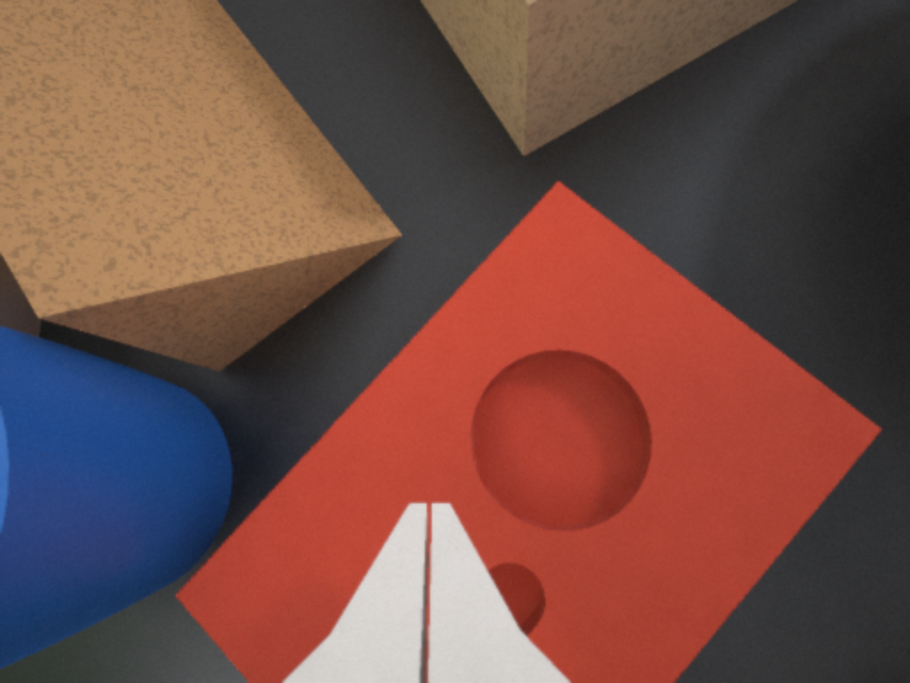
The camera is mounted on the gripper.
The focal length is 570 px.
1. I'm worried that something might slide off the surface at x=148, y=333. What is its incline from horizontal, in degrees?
90 deg
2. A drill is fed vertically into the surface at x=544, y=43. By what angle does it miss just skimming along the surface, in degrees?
0 deg
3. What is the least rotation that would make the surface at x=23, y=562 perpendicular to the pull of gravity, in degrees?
90 deg
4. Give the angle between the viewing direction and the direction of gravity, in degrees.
13 deg
